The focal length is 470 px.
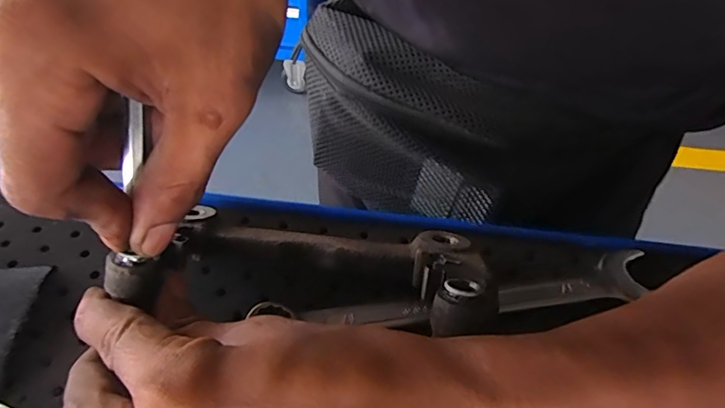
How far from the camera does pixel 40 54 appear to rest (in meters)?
0.114

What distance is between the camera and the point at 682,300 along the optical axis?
0.182 metres

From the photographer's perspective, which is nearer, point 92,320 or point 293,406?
point 293,406

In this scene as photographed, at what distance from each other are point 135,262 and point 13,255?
108 mm

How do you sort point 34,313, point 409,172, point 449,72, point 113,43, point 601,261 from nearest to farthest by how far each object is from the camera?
point 113,43
point 34,313
point 601,261
point 449,72
point 409,172

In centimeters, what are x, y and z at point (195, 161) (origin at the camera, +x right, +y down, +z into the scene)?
(-6.0, -1.5, 16.5)

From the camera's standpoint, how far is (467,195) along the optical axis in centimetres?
35.3

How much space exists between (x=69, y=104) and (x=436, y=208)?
0.941ft

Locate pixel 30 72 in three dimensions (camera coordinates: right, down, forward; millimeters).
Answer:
(-85, -34, 115)

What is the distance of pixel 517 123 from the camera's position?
331 millimetres

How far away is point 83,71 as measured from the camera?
0.123 meters

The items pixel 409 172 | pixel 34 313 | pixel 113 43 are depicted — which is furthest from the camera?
pixel 409 172

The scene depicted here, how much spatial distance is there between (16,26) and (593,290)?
253 mm

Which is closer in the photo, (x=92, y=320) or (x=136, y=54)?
(x=136, y=54)

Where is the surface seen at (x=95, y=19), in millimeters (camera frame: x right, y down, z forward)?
(-71, -49, 120)

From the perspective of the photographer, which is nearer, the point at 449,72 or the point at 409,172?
the point at 449,72

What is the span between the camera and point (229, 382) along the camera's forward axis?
0.133m

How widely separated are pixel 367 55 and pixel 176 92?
205 millimetres

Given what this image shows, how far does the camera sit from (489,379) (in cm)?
14.9

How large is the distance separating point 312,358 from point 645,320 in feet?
0.379

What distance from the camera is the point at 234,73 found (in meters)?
0.154

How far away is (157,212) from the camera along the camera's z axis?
0.170 meters

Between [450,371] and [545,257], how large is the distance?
13.3cm
